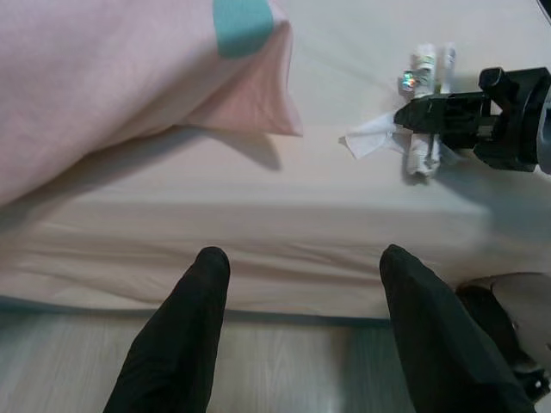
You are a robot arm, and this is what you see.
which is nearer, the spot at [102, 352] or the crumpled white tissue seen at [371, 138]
crumpled white tissue seen at [371, 138]
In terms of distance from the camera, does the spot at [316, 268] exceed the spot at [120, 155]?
yes
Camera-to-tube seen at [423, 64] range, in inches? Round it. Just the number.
11
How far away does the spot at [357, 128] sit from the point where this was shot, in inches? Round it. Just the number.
10
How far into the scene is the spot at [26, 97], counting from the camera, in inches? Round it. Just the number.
7
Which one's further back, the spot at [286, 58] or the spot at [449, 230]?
spot at [449, 230]
